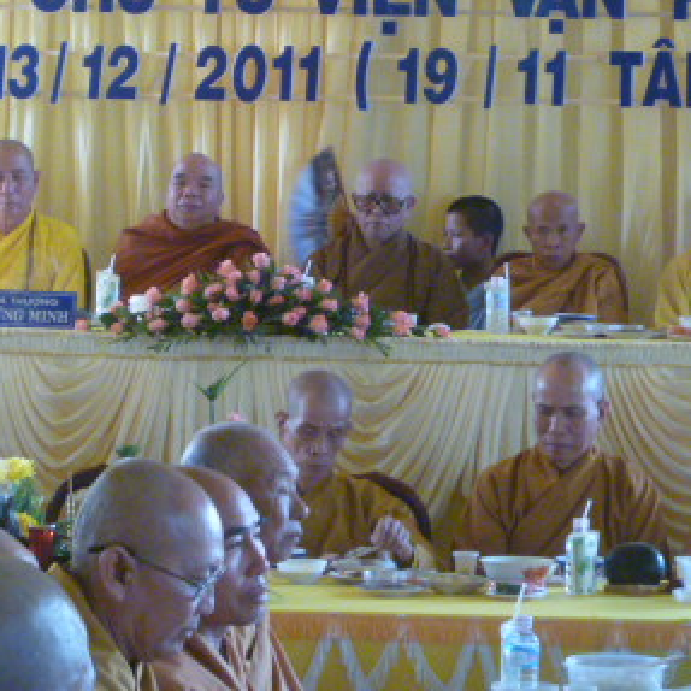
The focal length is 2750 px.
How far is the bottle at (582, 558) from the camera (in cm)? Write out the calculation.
Edges: (586, 511), (588, 594)
Actual size ≈ 18.0 cm
Size in pixels = √((588 - 586)² + (594 - 511)²) = 83 px
Distance from the camera = focal length · actual size / size in pixels = 2750 · 18.0 / 83 = 596.4 cm
